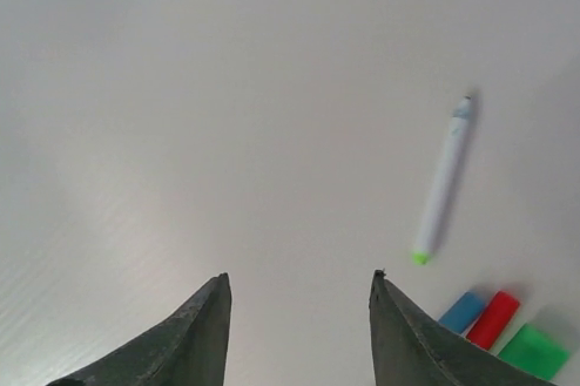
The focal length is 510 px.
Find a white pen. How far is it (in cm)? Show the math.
Position in the image: (458, 130)
Edges: (420, 264), (470, 96)
Apparent size = sqrt((470 - 420)^2 + (264 - 96)^2) = 175 px
True size: about 8.3 cm
Distance from the camera = focal length * true size / apparent size = 510 * 8.3 / 175 = 24.2 cm
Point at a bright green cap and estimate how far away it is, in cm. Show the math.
Position in the image: (531, 352)
Edges: (513, 337), (555, 373)
Apparent size = sqrt((555 - 513)^2 + (373 - 337)^2) = 55 px
True size: about 2.5 cm
Distance from the camera = focal length * true size / apparent size = 510 * 2.5 / 55 = 23.2 cm
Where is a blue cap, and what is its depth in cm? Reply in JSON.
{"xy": [462, 315], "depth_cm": 24.7}
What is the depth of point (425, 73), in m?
0.24
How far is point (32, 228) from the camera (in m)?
0.30
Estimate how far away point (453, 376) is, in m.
0.08
